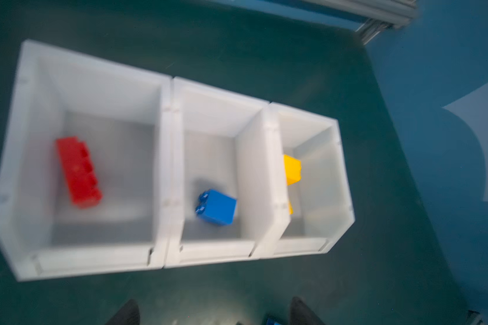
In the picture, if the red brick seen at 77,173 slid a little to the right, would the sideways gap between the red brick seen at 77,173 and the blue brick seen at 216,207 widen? No
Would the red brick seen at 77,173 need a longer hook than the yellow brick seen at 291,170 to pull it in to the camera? No
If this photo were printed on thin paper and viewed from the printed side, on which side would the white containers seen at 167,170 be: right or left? Left
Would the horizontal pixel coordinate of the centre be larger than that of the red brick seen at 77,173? Yes
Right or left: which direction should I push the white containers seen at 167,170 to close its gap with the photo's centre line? Right
